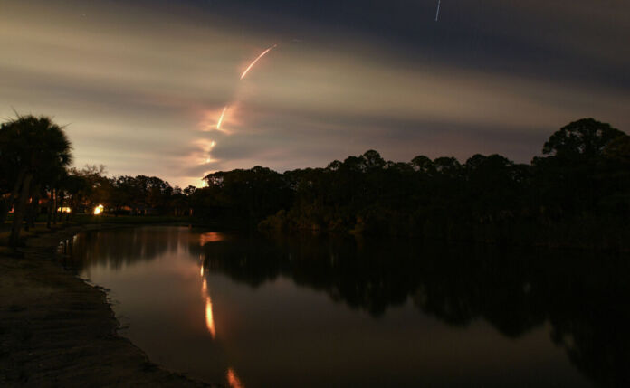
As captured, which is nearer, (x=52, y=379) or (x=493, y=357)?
(x=52, y=379)

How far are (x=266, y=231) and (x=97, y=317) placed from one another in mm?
63219

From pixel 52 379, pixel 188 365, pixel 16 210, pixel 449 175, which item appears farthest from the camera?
pixel 449 175

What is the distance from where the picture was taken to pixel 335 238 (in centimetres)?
5712

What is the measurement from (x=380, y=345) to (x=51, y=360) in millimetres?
7855

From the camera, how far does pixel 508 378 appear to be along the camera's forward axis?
363 inches

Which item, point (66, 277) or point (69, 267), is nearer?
point (66, 277)

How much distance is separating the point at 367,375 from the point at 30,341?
7.37 meters

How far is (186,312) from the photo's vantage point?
46.2ft

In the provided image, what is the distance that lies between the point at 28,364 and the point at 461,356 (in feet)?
31.8

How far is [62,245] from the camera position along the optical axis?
3412 cm

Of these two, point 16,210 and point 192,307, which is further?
point 16,210

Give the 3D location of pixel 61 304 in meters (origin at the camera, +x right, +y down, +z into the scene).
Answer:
(-7.70, 3.35, 12.28)

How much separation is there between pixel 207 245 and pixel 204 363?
106 ft

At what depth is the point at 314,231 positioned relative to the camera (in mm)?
77750

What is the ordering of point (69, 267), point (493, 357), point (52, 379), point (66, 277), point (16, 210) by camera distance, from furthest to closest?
point (16, 210) → point (69, 267) → point (66, 277) → point (493, 357) → point (52, 379)

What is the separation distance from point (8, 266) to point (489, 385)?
18.8 m

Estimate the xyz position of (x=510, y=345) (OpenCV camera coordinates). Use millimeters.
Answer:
(5685, 4385, 11742)

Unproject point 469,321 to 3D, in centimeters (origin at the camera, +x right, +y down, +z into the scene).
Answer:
(539, 446, 1415)

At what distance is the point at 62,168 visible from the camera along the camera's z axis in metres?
31.5

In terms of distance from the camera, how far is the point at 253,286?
19672 mm

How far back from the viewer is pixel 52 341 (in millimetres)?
8914

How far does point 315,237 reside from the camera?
58750 millimetres
